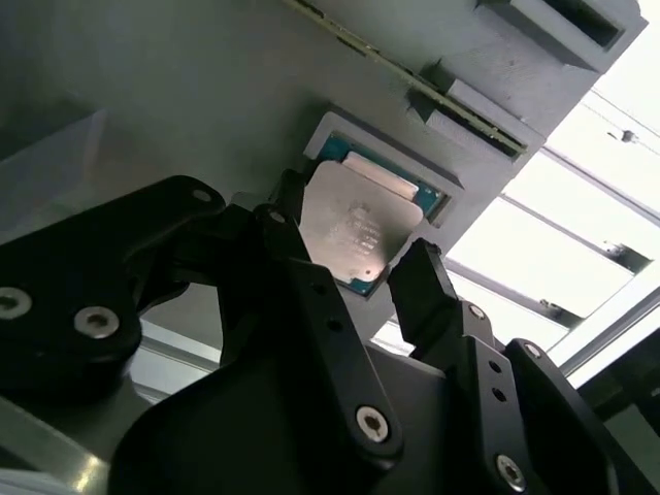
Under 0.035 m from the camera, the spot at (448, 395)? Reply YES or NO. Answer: NO.
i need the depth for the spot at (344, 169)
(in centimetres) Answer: 13.9 cm.
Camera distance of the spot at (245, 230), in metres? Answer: 0.110 m.
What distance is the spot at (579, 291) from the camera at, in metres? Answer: 0.191 m.
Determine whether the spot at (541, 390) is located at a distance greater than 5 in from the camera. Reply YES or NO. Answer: NO.
